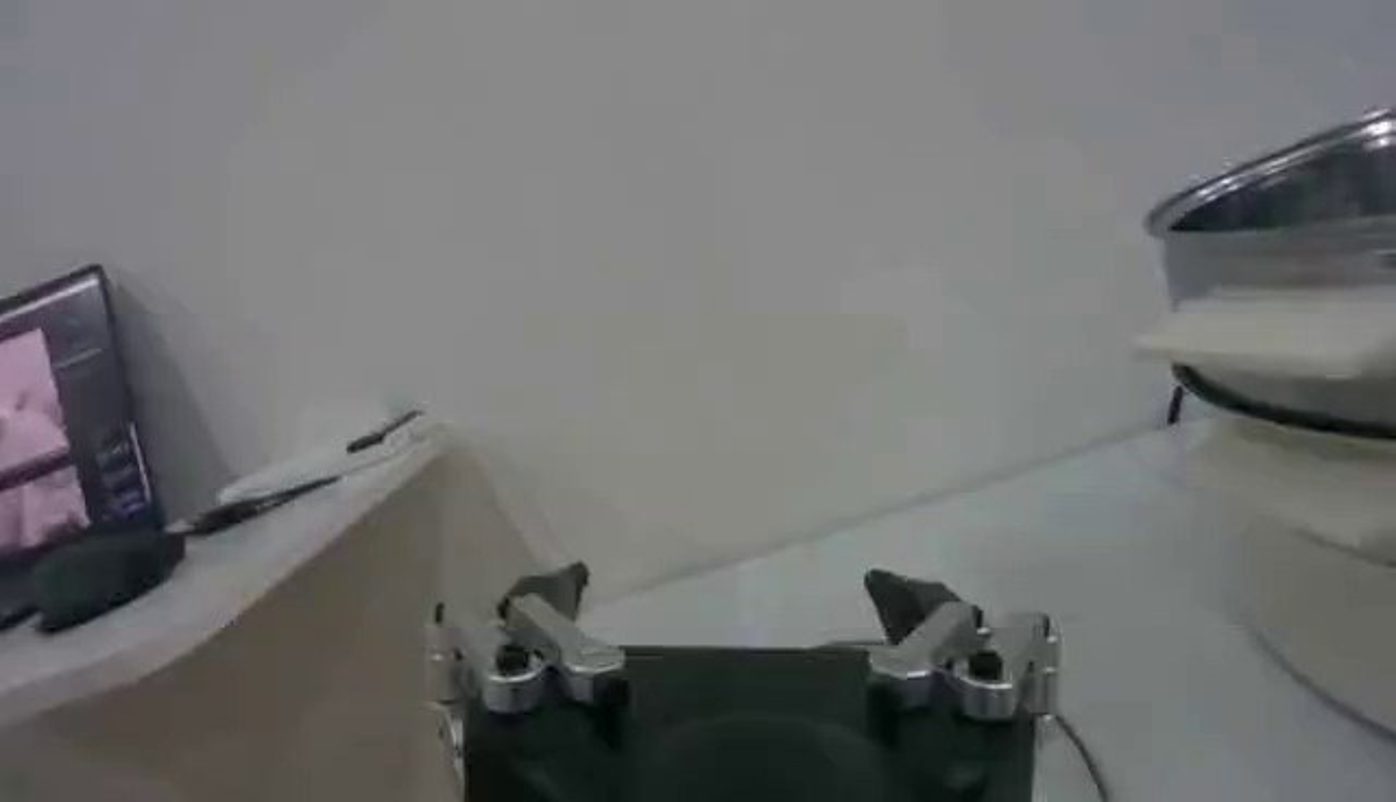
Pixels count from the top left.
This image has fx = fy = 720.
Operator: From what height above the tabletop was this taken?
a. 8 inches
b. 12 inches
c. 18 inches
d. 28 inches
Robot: b.
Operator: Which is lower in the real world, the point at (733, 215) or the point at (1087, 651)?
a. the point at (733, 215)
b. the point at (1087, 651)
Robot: b.
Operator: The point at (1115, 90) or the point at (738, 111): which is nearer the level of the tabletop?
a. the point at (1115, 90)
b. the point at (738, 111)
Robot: a.
